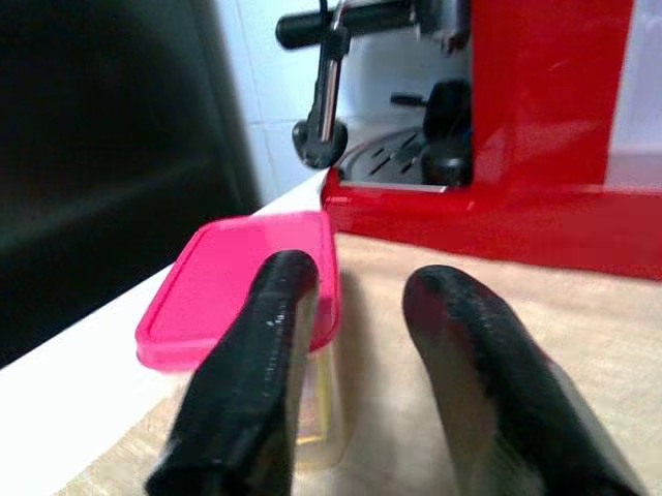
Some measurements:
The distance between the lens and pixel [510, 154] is 8.7 inches.
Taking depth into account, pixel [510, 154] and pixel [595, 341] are 3.9 inches apart.
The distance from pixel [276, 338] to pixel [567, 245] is 8.3 inches.
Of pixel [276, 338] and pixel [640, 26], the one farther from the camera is pixel [640, 26].
